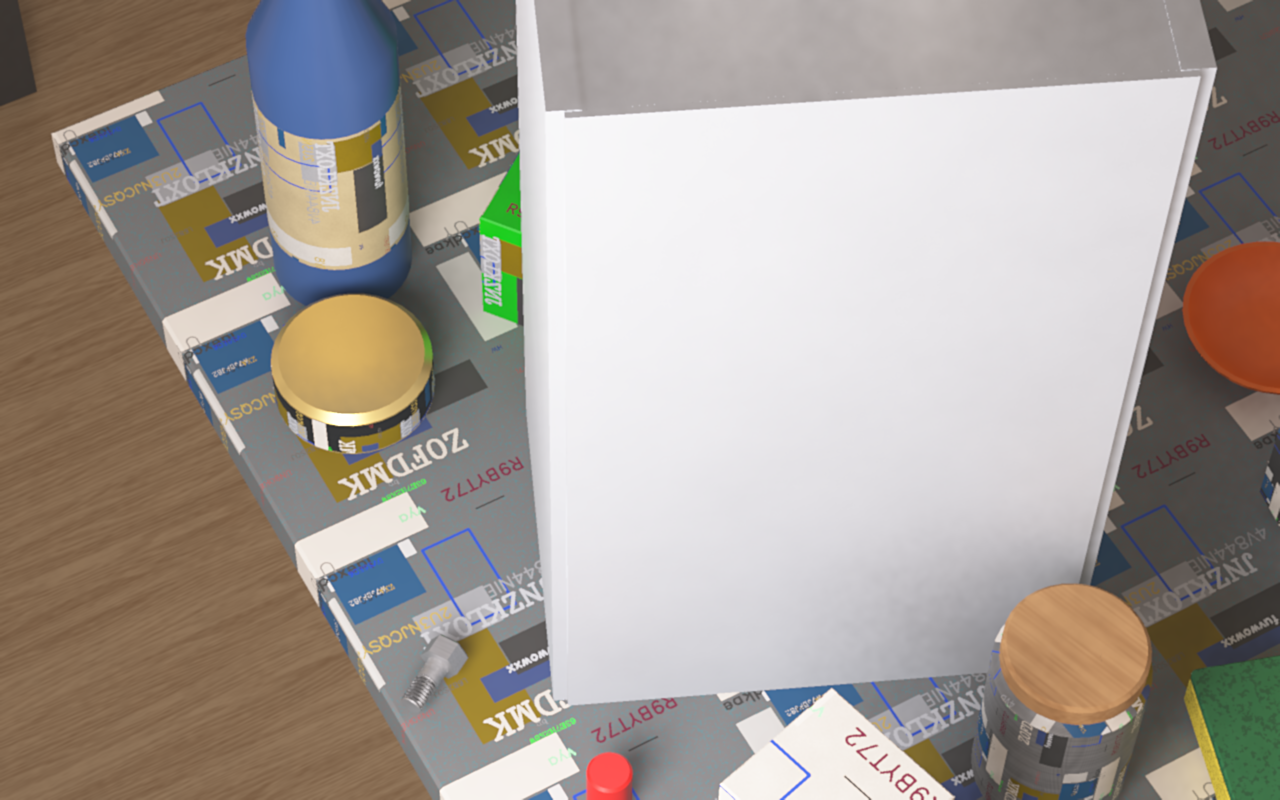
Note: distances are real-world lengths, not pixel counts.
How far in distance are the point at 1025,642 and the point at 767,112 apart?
366 mm

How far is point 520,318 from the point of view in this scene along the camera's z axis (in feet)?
5.86

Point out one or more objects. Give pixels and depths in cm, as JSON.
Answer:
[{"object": "cylinder", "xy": [609, 778], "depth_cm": 160.3}, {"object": "can", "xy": [353, 373], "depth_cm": 173.0}]

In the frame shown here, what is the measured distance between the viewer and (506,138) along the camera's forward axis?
186.5 cm

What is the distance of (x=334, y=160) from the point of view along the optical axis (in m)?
1.69

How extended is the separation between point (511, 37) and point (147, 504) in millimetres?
824

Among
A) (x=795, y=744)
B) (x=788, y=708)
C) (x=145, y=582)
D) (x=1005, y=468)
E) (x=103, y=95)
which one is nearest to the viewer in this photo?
(x=795, y=744)

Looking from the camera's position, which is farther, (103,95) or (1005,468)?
(103,95)

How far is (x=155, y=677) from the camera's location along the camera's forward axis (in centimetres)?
252.3

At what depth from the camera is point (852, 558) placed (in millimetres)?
1569

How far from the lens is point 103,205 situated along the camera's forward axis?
1834 mm

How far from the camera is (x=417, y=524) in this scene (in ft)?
5.64

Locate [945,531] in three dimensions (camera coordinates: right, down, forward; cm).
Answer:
(14.4, 6.2, 155.7)

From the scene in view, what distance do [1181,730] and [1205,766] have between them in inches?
0.89

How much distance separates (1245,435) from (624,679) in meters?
0.37

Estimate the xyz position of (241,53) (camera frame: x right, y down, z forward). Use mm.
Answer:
(-347, -301, 2874)

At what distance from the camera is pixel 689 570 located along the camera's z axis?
1.56 metres

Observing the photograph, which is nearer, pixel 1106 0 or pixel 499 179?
pixel 1106 0
